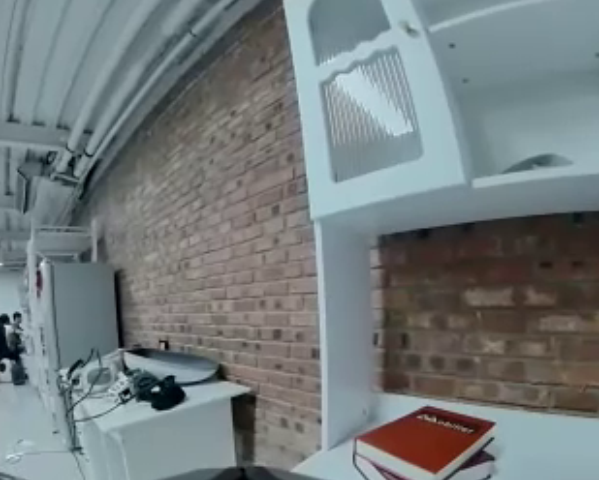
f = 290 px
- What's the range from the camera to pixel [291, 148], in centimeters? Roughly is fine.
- Somewhere near 110 cm.
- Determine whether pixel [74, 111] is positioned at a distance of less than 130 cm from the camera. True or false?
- False
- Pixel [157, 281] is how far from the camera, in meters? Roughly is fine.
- I'd say 1.68 m.
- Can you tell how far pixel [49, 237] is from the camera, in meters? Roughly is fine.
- I'd estimate 2.37 m.
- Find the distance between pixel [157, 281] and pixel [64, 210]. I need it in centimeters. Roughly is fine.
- Somewhere around 271 cm.
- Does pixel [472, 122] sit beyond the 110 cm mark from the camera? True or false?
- False
